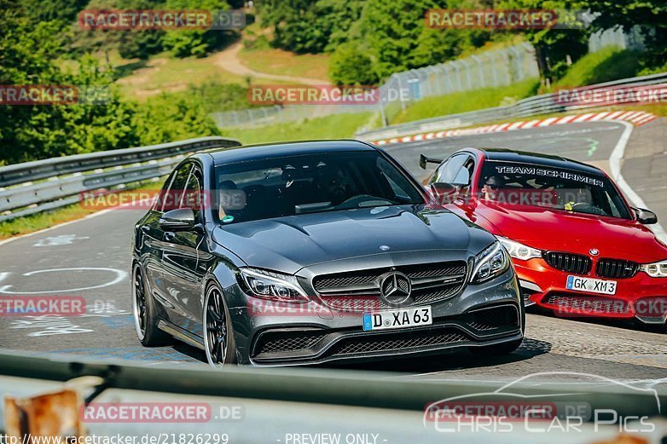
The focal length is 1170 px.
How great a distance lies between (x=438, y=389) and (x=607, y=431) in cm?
47

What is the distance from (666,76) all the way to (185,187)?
4080cm

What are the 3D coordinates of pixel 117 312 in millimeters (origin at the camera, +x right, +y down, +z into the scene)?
(-2131, 891, 11483)

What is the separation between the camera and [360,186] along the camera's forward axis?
846 cm

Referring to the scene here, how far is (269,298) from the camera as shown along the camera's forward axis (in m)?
6.78

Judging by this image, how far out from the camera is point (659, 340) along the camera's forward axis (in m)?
9.38

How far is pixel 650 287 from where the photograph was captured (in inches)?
404

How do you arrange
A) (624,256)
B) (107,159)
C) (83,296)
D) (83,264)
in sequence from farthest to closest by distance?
(107,159) → (83,264) → (83,296) → (624,256)

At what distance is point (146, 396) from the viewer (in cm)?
375

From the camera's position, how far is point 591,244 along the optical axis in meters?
10.4

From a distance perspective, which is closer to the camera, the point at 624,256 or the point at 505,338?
the point at 505,338

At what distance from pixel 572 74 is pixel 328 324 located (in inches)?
2376

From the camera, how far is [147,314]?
29.8 ft

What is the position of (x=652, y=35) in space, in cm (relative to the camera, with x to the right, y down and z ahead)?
(1504, -882, 5501)

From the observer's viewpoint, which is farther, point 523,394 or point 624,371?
point 624,371

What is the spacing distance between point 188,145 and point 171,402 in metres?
34.6

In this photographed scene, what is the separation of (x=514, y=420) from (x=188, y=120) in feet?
198

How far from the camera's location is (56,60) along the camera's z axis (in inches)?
2318

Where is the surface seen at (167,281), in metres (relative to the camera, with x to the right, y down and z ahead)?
(-1.21, 0.44, 8.51)

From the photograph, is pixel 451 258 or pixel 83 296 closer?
pixel 451 258

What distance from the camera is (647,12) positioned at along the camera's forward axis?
51.4 metres

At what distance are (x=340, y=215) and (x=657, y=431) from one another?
5.09 meters

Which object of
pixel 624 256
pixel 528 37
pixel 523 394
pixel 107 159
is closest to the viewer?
pixel 523 394
